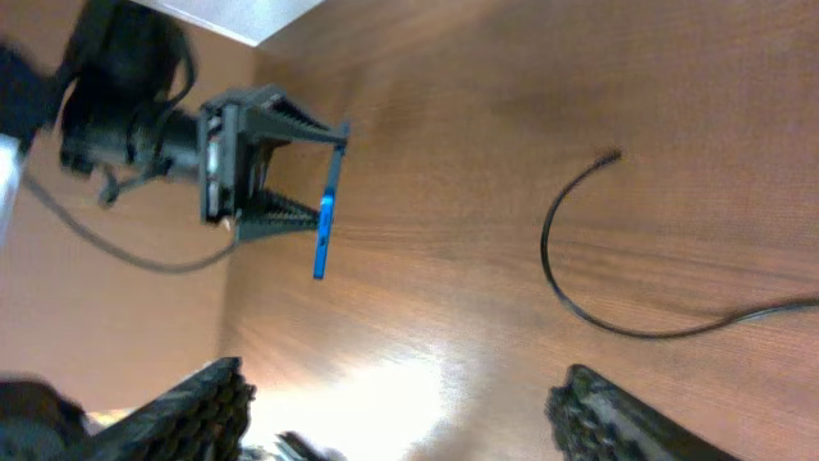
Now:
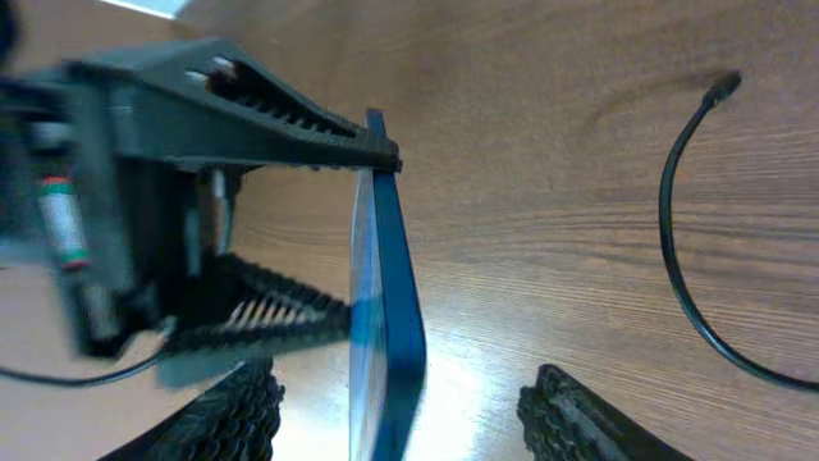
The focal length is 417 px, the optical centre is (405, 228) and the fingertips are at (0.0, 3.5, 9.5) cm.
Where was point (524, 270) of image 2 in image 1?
[485, 267]
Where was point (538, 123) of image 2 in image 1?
[507, 165]
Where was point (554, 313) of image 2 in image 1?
[501, 299]
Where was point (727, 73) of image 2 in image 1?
[612, 150]
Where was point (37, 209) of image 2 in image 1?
[205, 151]
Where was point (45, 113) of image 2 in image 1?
[215, 114]
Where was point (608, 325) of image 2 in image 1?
[534, 310]
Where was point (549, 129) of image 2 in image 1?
[514, 171]
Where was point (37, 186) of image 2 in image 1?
[207, 142]
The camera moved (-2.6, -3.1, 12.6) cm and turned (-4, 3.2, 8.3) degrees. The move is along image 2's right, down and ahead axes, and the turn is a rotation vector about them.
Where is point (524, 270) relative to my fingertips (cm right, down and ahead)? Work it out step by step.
Same point in image 1: (485, 267)
Lens distortion: small
Without the rotation = (485, 267) rotated by (4, -3.2, -8.3) degrees = (464, 228)
Parallax in x = 464 - 524 = -60 px
Pixels from centre = 464 - 405 = 59 px
Depth = (focal length * move right - pixels from centre * move ahead) / parallax = (417 * (-2.6) - 59 * 12.6) / (-60) = (-1084.2 - 743.4) / (-60) = -1827.6 / (-60) = 30.5 cm
Right of the camera = (x - centre x) * depth / focal length = (524 - 405) * 30.5 / 417 = 8.7 cm
Down from the camera = (y - centre y) * depth / focal length = (270 - 228) * 30.5 / 417 = 3.1 cm
Offset = (right, down, depth) - fingertips = (8.7, 3.1, 30.5) - (0.0, 3.5, 9.5) = (8.7, -0.4, 21.0) cm
If I closed now, would that point be between the fingertips? no
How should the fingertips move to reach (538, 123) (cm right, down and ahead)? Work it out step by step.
Same point in image 1: (507, 165)
Lens distortion: small
Without the rotation = (507, 165) rotated by (4, -3.2, -8.3) degrees = (472, 123)
Parallax in x = 472 - 538 = -66 px
Pixels from centre = 472 - 405 = 67 px
Depth = (focal length * move right - pixels from centre * move ahead) / parallax = (417 * (-2.6) - 67 * 12.6) / (-66) = (-1084.2 - 844.2) / (-66) = -1928.4 / (-66) = 29.2 cm
Right of the camera = (x - centre x) * depth / focal length = (538 - 405) * 29.2 / 417 = 9.3 cm
Down from the camera = (y - centre y) * depth / focal length = (123 - 228) * 29.2 / 417 = -7.4 cm
Offset = (right, down, depth) - fingertips = (9.3, -7.4, 29.2) - (0.0, 3.5, 9.5) = (9.3, -10.9, 19.7) cm
If I closed now, would that point be between the fingertips? no
